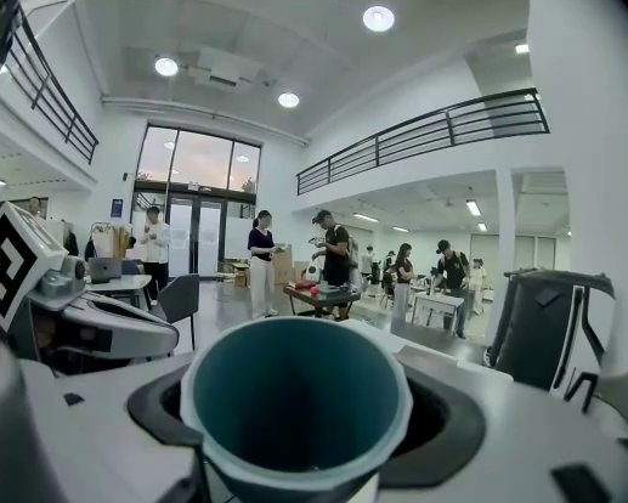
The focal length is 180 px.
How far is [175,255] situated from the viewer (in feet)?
14.51

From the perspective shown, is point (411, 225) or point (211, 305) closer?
point (211, 305)

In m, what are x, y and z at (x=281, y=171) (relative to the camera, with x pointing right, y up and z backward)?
(-1.065, 2.694, -5.925)

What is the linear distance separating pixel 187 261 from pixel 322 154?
5101 mm

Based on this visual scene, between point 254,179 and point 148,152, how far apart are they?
3.34 metres

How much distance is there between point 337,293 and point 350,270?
1.656ft

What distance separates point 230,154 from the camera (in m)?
5.18

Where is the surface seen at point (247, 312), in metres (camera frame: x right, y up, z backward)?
(-1.118, -1.031, -2.866)

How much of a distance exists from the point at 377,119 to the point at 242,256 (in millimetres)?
5222

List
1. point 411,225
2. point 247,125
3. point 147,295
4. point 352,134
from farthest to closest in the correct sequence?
point 411,225
point 247,125
point 352,134
point 147,295

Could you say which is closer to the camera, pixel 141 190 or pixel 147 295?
pixel 147 295

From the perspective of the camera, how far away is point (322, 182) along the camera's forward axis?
5.20 metres

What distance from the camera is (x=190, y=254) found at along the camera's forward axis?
4666 millimetres

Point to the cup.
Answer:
(298, 414)

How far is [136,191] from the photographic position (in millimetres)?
3665

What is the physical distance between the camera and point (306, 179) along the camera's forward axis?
586.5 cm

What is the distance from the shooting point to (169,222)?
14.065 ft

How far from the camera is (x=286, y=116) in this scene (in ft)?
16.32
